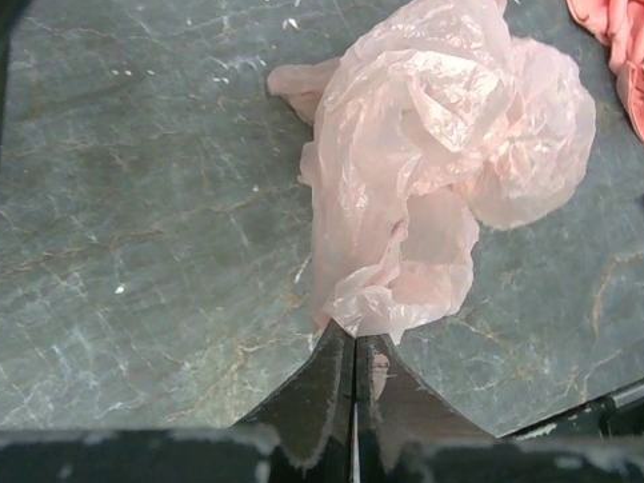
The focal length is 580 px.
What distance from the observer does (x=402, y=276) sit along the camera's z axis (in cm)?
15.0

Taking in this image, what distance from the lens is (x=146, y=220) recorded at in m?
0.350

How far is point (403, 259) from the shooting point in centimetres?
15.2

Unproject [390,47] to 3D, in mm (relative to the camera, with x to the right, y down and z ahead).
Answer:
(18, -52, 155)

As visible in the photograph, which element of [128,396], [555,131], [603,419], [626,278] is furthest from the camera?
[626,278]

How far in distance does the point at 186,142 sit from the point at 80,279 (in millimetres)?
104

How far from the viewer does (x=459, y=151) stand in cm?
14.9

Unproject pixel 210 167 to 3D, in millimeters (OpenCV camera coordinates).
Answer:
(-70, -47, 373)

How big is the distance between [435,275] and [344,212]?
0.100ft

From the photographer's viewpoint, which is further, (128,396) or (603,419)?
(603,419)

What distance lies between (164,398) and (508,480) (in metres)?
0.332

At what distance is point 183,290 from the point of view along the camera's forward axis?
352 mm

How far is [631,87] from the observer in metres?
0.548

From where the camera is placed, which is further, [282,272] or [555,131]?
[282,272]

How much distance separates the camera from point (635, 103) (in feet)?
1.825

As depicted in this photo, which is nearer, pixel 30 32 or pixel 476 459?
pixel 476 459

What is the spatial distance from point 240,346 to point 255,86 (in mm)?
174

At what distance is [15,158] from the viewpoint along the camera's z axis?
1.071ft

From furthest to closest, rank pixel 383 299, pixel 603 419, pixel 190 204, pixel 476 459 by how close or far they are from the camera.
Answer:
pixel 603 419, pixel 190 204, pixel 383 299, pixel 476 459

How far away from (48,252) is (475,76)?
0.864ft

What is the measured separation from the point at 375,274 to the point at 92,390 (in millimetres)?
240

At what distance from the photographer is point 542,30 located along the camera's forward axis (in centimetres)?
53.6

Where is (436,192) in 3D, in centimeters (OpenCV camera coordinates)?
(3.2, -1.4, 16.0)
